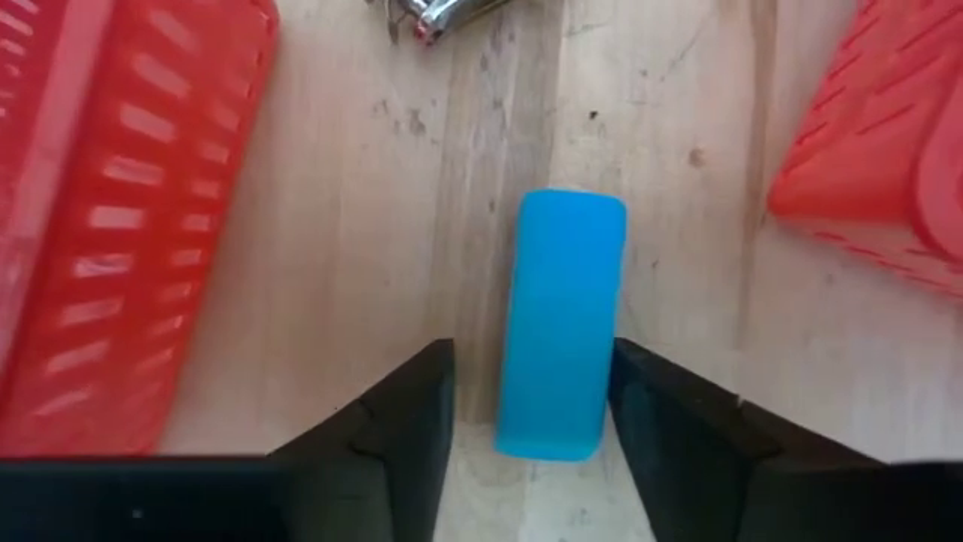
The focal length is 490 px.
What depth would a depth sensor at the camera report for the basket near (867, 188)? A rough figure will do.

Roughly 6cm.

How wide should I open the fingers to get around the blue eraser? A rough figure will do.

Roughly 2cm.

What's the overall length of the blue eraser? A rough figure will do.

Roughly 5cm.

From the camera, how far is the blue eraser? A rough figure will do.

Roughly 9cm.

